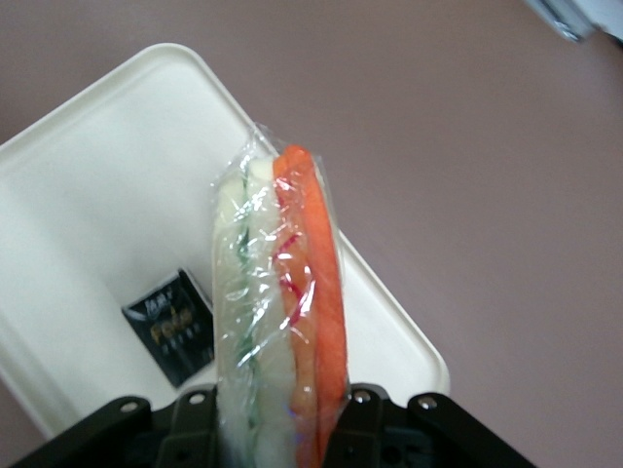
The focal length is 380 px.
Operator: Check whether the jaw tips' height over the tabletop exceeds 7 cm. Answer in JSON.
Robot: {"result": true}
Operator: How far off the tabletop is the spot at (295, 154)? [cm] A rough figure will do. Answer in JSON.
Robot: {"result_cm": 16}
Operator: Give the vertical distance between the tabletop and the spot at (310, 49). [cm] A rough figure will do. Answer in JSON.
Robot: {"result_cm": 0}
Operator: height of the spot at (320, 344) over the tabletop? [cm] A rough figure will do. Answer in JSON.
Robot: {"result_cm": 18}
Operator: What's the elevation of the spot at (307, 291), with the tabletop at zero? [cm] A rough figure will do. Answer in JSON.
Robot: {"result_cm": 18}
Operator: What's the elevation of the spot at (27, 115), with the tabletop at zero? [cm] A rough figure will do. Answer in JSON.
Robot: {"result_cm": 0}
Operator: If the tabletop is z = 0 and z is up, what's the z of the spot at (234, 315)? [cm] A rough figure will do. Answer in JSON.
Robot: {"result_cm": 18}
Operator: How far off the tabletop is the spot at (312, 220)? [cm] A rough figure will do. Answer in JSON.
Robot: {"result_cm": 17}
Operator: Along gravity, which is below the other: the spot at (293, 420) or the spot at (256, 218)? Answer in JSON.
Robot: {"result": "spot at (256, 218)"}
